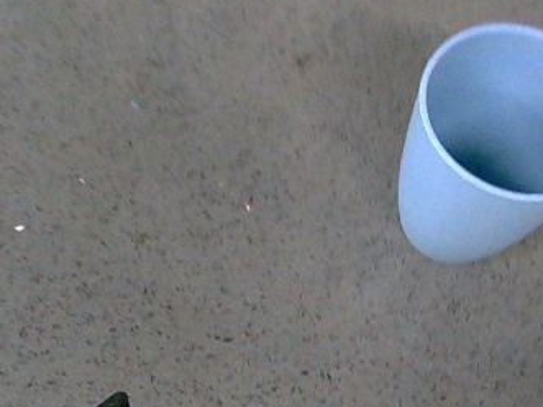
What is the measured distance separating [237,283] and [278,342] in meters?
0.04

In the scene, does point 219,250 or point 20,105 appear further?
point 20,105

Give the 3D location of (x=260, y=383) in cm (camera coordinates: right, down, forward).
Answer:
(-0.5, 8.3, 29.7)

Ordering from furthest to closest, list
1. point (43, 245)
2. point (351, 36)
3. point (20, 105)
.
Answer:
point (351, 36) > point (20, 105) > point (43, 245)

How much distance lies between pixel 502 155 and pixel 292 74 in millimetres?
125

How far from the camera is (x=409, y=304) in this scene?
316mm

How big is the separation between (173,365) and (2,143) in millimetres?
145

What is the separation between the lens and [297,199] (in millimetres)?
340

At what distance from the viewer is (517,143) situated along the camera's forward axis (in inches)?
12.01

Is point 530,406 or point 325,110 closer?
point 530,406

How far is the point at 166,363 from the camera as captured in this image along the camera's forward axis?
30.1cm

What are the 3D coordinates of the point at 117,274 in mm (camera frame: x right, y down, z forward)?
(-73, 35, 319)

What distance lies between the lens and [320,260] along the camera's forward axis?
0.33 meters

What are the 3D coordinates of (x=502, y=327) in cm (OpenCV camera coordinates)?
(11.5, 6.1, 31.2)

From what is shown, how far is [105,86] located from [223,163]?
0.254 ft

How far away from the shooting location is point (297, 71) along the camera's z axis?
37.6 cm

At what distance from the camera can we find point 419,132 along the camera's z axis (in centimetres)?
24.9

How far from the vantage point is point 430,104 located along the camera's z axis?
0.27 metres

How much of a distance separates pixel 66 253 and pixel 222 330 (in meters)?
0.08

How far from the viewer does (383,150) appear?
355mm

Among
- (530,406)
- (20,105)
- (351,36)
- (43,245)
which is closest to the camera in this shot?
(530,406)

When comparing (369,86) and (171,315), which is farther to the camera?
(369,86)

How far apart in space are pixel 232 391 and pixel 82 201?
0.12 m
